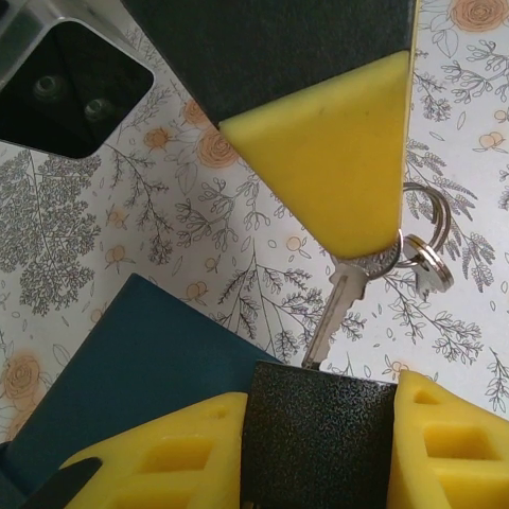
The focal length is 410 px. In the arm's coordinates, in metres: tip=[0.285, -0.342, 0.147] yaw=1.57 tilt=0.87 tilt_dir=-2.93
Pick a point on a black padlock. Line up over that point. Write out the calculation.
Black padlock: pixel (321, 451)
Spot straight below the gripper: (312, 406)
Offset right in the image ≈ 0.004 m
Offset up in the image ≈ -0.009 m
Image right, in the arm's axes = (cos(yaw), sin(yaw)) = (cos(1.57), sin(1.57)) = (0.001, 1.000)
Image up, in the arm's axes = (-sin(yaw), cos(yaw)) = (-1.000, 0.001)
Move = offset right × image right + offset up × image up = 0.004 × (0.001, 1.000) + (-0.009) × (-1.000, 0.001) = (0.009, 0.004) m
Target = tip + move = (0.285, -0.342) + (0.009, 0.004) = (0.294, -0.338) m
Distance to move = √(0.009² + 0.004²) = 0.010 m
Lined up to begin with (within 0.02 m)? 0.010 < 0.02, so yes
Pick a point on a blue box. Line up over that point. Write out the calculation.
Blue box: pixel (122, 371)
Spot straight below the gripper: (312, 406)
Offset right in the image ≈ -0.052 m
Offset up in the image ≈ 0.010 m
Image right, in the arm's axes = (cos(yaw), sin(yaw)) = (cos(1.57), sin(1.57)) = (0.001, 1.000)
Image up, in the arm's axes = (-sin(yaw), cos(yaw)) = (-1.000, 0.001)
Move = offset right × image right + offset up × image up = -0.052 × (0.001, 1.000) + 0.010 × (-1.000, 0.001) = (-0.010, -0.052) m
Target = tip + move = (0.285, -0.342) + (-0.010, -0.052) = (0.275, -0.394) m
Distance to move = √((-0.010)² + (-0.052)²) = 0.053 m
Lined up to begin with (within 0.02 m)? 0.053 ≥ 0.02, so no
